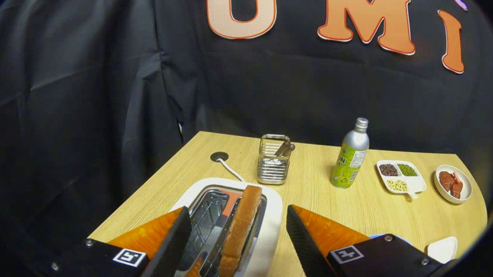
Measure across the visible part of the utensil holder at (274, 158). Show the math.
True size: about 7.0 cm
Edge pixels: (259, 158), (289, 160)
Size in the image = sqrt((289 - 259)^2 + (160 - 158)^2) = 30 px
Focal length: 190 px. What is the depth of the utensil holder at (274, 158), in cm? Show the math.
Depth = focal length * true size / size in the image = 190 * 7.0 / 30 = 44.3 cm
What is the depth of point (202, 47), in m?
0.730
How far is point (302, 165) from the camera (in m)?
0.531
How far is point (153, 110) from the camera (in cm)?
78.7
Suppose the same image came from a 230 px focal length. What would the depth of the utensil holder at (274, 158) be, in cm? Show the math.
Depth = focal length * true size / size in the image = 230 * 7.0 / 30 = 53.7 cm
